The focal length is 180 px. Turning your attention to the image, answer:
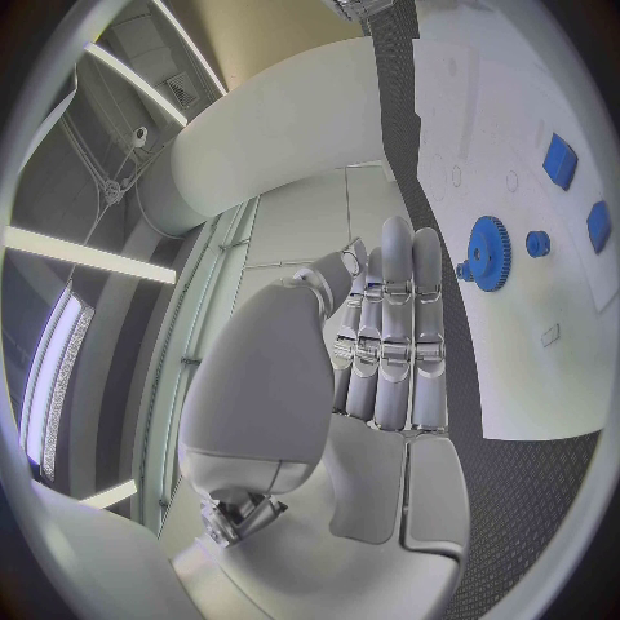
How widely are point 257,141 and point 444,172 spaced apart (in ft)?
3.665

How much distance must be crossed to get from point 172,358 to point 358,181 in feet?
7.300

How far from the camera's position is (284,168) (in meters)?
1.038

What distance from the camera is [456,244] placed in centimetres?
19.3

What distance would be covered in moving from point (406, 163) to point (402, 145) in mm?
38

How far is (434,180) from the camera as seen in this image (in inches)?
8.54

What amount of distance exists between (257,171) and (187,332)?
147.2 cm

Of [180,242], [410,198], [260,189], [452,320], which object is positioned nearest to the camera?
[452,320]

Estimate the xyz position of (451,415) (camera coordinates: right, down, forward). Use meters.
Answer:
(0.249, 0.149, 0.239)

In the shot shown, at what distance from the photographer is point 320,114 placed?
0.752 m

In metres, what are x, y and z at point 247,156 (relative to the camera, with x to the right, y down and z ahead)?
(-0.437, -0.824, 0.954)

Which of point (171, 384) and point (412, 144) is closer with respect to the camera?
point (412, 144)

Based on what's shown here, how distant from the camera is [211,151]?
0.894 metres

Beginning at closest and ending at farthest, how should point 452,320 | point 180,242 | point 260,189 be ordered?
point 452,320 → point 260,189 → point 180,242

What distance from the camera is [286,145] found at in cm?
90.0

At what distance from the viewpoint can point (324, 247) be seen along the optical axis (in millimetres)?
1289

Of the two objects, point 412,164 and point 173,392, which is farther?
point 173,392

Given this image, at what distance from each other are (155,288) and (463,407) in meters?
2.197

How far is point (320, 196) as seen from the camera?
144.9 cm

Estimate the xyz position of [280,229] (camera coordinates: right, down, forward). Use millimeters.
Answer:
(-289, -594, 1502)

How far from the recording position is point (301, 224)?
56.53 inches

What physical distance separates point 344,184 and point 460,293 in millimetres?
1447

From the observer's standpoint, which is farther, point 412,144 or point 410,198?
point 410,198
